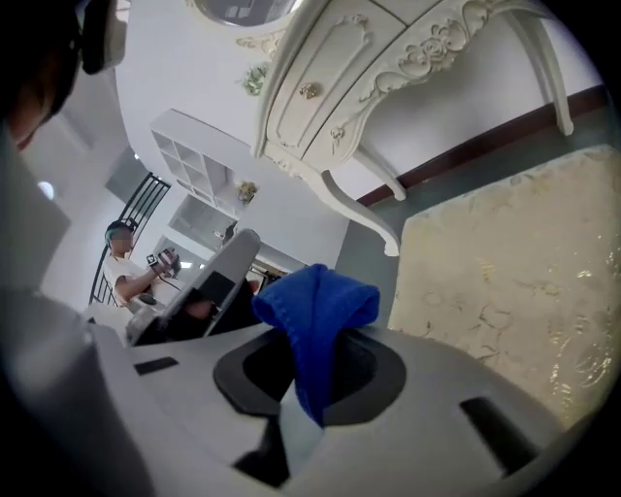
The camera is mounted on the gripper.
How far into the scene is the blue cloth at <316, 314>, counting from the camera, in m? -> 0.084 m.
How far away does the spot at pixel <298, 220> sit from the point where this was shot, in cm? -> 102.1 cm.
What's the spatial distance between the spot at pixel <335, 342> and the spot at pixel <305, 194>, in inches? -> 43.2 in.
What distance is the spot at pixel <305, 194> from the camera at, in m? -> 1.083 m.
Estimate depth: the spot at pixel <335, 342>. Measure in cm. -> 7.9 cm.
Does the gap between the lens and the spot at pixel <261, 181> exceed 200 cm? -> Nope.
